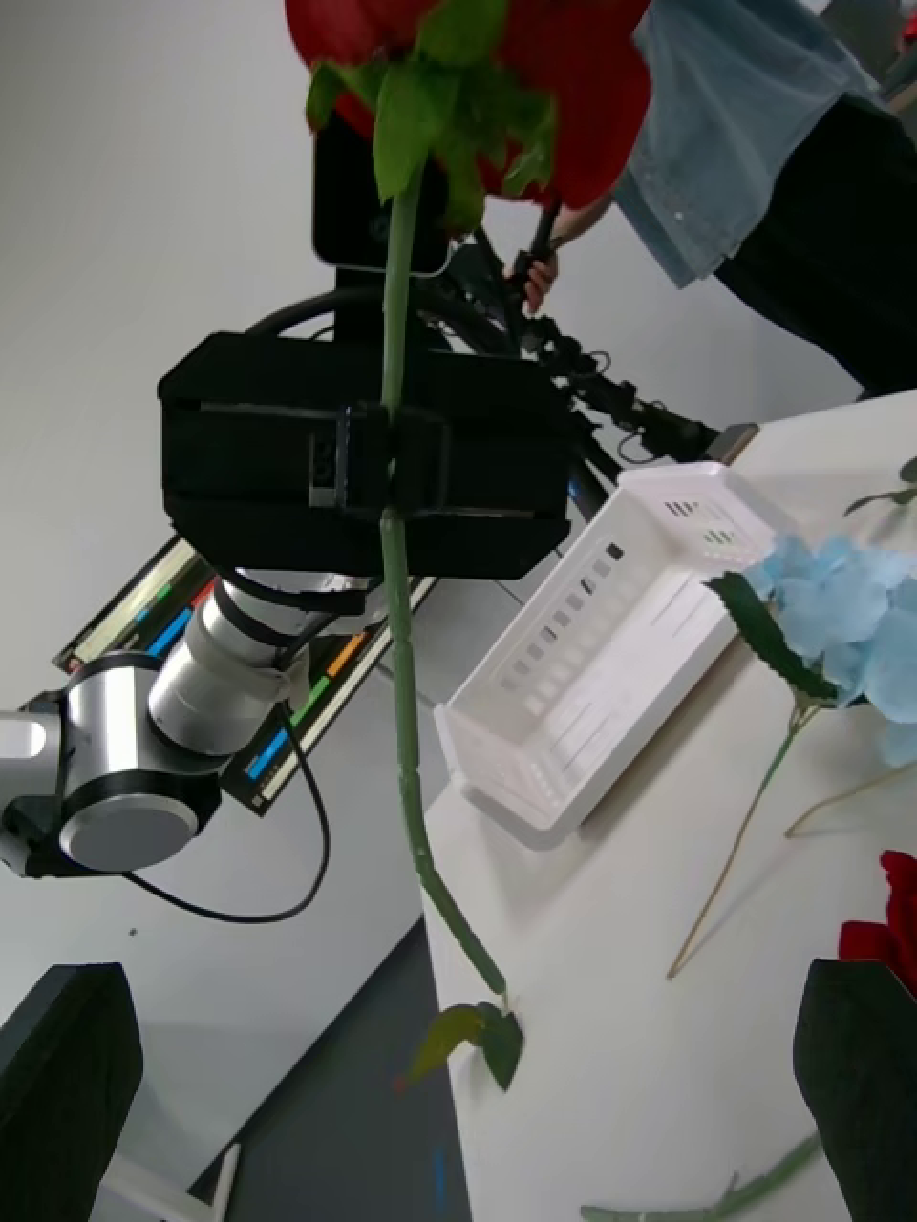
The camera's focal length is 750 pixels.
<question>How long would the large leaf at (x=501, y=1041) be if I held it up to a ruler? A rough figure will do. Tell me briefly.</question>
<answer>About 58 mm.</answer>
